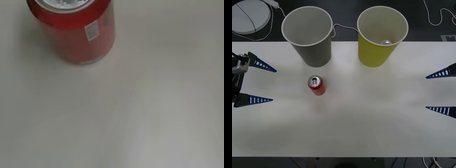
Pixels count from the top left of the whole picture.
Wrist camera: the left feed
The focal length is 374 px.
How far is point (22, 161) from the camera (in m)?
0.346
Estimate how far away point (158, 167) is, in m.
0.348
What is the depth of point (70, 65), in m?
0.377
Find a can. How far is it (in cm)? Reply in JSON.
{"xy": [70, 6], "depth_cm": 26.7}
